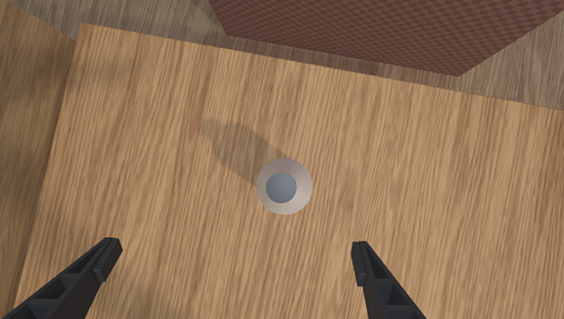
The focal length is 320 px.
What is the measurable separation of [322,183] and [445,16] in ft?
2.223

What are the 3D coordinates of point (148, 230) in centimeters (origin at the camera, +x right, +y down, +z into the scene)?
(-20.7, 11.1, 50.3)

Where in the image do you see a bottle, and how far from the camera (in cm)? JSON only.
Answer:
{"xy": [284, 186], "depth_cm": 31.8}

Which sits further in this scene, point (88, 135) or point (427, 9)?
point (427, 9)

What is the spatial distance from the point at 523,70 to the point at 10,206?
1.612 m

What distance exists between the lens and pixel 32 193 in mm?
660

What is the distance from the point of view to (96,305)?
0.503m

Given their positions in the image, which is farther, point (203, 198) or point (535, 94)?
point (535, 94)

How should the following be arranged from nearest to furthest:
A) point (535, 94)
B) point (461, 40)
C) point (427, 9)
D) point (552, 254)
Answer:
1. point (552, 254)
2. point (427, 9)
3. point (461, 40)
4. point (535, 94)

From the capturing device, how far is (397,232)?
480 mm

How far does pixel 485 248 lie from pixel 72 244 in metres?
0.625

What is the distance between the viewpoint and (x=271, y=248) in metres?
0.490

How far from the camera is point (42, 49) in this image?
0.613 meters

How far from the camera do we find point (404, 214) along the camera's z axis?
1.576 feet

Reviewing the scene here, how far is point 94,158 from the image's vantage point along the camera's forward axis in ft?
1.689

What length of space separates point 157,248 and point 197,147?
0.551ft

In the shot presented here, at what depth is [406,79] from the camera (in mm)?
1259

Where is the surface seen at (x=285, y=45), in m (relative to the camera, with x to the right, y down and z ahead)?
(0.015, -0.454, 1.293)
